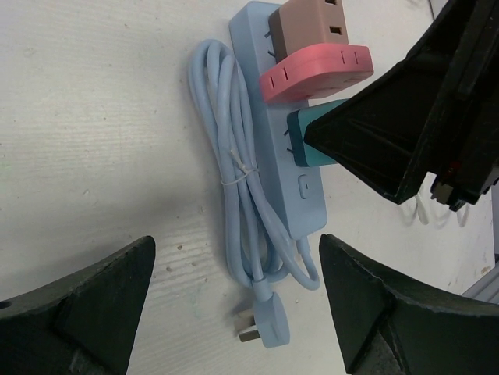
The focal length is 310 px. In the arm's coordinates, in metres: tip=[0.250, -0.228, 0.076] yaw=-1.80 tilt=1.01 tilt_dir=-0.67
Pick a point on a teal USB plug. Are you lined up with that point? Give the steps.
Teal USB plug: pixel (307, 156)
Where the gripper would land if lowered vertically: (183, 228)
Error right in the picture ≈ 0.074 m
Error up in the picture ≈ 0.051 m
Picture right, in the arm's axes = (cos(yaw), sin(yaw)) = (cos(-1.80), sin(-1.80)) = (-0.227, -0.974)
Picture up, in the arm's axes = (-sin(yaw), cos(yaw)) = (0.974, -0.227)
Move = error right × picture right + error up × picture up = 0.074 × (-0.227, -0.974) + 0.051 × (0.974, -0.227) = (0.033, -0.084) m
New position = tip + move = (0.250, -0.228) + (0.033, -0.084) = (0.283, -0.312) m
Length of the move = √(0.033² + (-0.084)²) = 0.090 m
Lined up (within 0.02 m)? 0.090 ≥ 0.02, so no
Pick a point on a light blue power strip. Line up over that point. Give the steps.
Light blue power strip: pixel (293, 191)
Where the gripper would land if lowered vertically: (183, 228)
Error right in the picture ≈ 0.075 m
Error up in the picture ≈ 0.027 m
Picture right, in the arm's axes = (cos(yaw), sin(yaw)) = (cos(-1.80), sin(-1.80)) = (-0.227, -0.974)
Picture up, in the arm's axes = (-sin(yaw), cos(yaw)) = (0.974, -0.227)
Move = error right × picture right + error up × picture up = 0.075 × (-0.227, -0.974) + 0.027 × (0.974, -0.227) = (0.009, -0.079) m
New position = tip + move = (0.250, -0.228) + (0.009, -0.079) = (0.259, -0.307) m
Length of the move = √(0.009² + (-0.079)²) = 0.080 m
Lined up to begin with (within 0.02 m)? 0.080 ≥ 0.02, so no
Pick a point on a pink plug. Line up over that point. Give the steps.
Pink plug: pixel (316, 72)
Where the gripper would land if lowered vertically: (183, 228)
Error right in the picture ≈ 0.043 m
Error up in the picture ≈ 0.091 m
Picture right, in the arm's axes = (cos(yaw), sin(yaw)) = (cos(-1.80), sin(-1.80)) = (-0.227, -0.974)
Picture up, in the arm's axes = (-sin(yaw), cos(yaw)) = (0.974, -0.227)
Move = error right × picture right + error up × picture up = 0.043 × (-0.227, -0.974) + 0.091 × (0.974, -0.227) = (0.079, -0.063) m
New position = tip + move = (0.250, -0.228) + (0.079, -0.063) = (0.329, -0.291) m
Length of the move = √(0.079² + (-0.063)²) = 0.101 m
Lined up to begin with (within 0.02 m)? 0.101 ≥ 0.02, so no
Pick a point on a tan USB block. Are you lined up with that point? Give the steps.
Tan USB block: pixel (302, 23)
Where the gripper would land if lowered vertically: (183, 228)
Error right in the picture ≈ 0.052 m
Error up in the picture ≈ 0.130 m
Picture right, in the arm's axes = (cos(yaw), sin(yaw)) = (cos(-1.80), sin(-1.80)) = (-0.227, -0.974)
Picture up, in the arm's axes = (-sin(yaw), cos(yaw)) = (0.974, -0.227)
Move = error right × picture right + error up × picture up = 0.052 × (-0.227, -0.974) + 0.130 × (0.974, -0.227) = (0.115, -0.080) m
New position = tip + move = (0.250, -0.228) + (0.115, -0.080) = (0.365, -0.308) m
Length of the move = √(0.115² + (-0.080)²) = 0.140 m
Lined up (within 0.02 m)? 0.140 ≥ 0.02, so no
